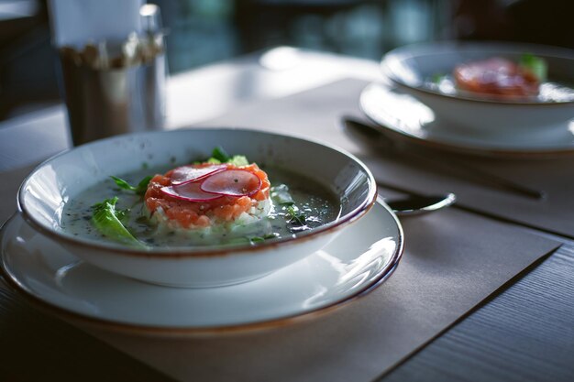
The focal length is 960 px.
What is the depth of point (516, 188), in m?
0.776
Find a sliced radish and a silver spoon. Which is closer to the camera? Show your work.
Sliced radish: at (189, 192), depth ≈ 61.5 cm
Silver spoon: at (451, 166), depth ≈ 82.6 cm
Depths: 61.5 < 82.6
Closer: sliced radish
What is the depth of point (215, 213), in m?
0.600
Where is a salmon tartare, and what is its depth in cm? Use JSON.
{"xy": [208, 195], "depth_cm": 60.9}
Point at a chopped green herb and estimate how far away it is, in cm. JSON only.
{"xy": [112, 223], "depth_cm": 60.3}
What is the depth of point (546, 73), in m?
1.011
